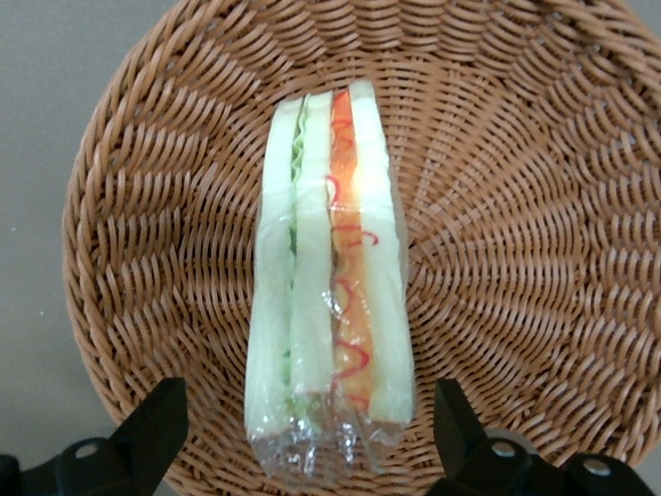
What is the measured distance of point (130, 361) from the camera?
0.726 feet

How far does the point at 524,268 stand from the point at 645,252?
5.4cm

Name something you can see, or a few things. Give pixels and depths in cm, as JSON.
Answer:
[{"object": "sandwich", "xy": [329, 297], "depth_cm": 14.1}]

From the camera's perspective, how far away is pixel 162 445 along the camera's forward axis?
13.2 cm

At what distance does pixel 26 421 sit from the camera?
27.9 centimetres

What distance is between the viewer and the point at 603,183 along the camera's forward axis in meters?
0.213

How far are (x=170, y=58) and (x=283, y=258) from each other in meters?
0.104

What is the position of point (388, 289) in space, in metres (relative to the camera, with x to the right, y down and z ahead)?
(0.019, 0.014, 0.145)

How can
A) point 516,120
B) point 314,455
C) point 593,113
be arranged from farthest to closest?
1. point 516,120
2. point 593,113
3. point 314,455

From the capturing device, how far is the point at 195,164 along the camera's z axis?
23.1 centimetres

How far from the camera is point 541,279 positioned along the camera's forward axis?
0.228 meters

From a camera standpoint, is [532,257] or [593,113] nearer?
[593,113]

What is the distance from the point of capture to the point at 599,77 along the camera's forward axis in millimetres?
183

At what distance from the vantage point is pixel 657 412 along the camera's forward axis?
19.9 centimetres

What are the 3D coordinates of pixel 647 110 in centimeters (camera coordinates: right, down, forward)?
(13.3, -5.8, 17.9)

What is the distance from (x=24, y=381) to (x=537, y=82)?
1.094ft

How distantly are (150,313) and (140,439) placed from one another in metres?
0.120

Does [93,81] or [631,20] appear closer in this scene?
[631,20]
